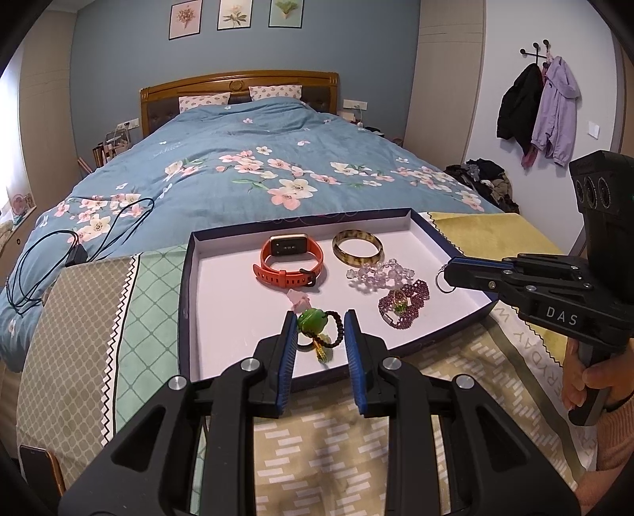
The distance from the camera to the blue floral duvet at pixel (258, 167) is 25 in.
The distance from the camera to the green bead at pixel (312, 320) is 5 in.
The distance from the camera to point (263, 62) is 63 in.
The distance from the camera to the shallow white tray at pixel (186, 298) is 7 in.
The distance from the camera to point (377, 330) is 8 in.
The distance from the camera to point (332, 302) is 9 in.
